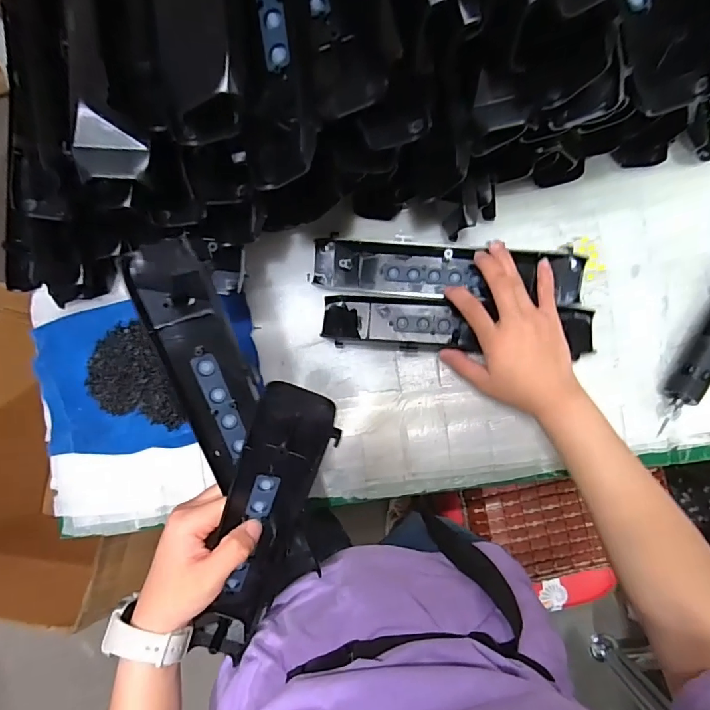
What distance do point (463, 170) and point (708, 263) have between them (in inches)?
11.99

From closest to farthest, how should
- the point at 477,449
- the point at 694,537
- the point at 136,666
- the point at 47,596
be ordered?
the point at 136,666, the point at 694,537, the point at 477,449, the point at 47,596

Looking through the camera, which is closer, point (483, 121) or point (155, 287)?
point (155, 287)

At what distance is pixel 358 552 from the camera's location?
40.7cm

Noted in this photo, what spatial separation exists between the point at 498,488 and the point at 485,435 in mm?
319

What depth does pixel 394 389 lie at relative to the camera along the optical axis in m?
0.499

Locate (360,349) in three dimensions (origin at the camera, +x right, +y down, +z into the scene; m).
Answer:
(0.006, -0.002, 0.509)

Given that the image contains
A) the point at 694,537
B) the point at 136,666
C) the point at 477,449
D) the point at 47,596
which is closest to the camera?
the point at 136,666

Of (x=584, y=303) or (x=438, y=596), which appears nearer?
(x=438, y=596)

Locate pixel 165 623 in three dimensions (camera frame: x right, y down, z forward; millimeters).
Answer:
(-133, 190, 309)

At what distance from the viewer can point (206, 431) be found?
342mm

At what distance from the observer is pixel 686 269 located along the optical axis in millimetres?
482

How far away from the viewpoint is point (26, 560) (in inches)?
49.87

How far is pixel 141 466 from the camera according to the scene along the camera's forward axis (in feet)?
1.683

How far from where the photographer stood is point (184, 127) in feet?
1.043

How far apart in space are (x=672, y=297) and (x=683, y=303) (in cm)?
1.2

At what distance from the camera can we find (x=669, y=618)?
312mm

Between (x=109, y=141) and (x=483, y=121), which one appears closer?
(x=109, y=141)

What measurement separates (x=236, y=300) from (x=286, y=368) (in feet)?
0.285

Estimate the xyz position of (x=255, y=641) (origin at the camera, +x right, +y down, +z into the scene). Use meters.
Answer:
(-0.081, 0.235, 0.356)

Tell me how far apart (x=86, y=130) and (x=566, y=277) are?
42.7 cm

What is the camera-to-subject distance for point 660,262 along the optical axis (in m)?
0.489

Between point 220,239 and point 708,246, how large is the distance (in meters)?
0.480
